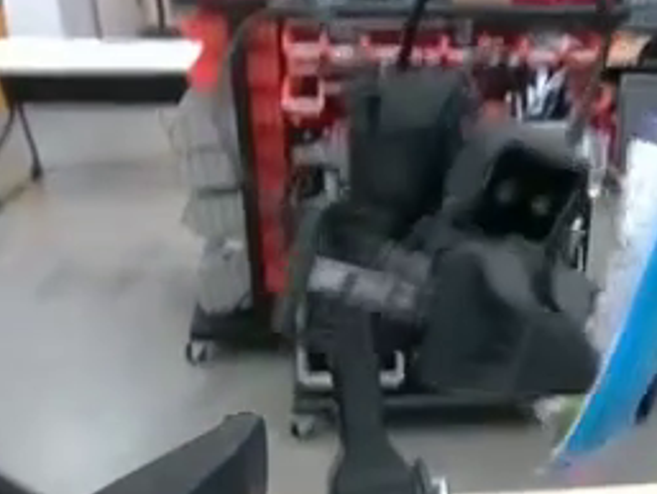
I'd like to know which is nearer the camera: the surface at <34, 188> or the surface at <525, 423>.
the surface at <525, 423>
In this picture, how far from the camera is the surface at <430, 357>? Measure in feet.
approx. 1.1 feet
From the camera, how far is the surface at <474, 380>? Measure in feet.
approx. 1.0 feet
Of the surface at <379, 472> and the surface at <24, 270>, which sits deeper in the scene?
the surface at <24, 270>
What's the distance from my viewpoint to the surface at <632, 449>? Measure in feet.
approx. 7.5 feet
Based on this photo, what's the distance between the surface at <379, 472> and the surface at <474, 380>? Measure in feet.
approx. 1.3 feet
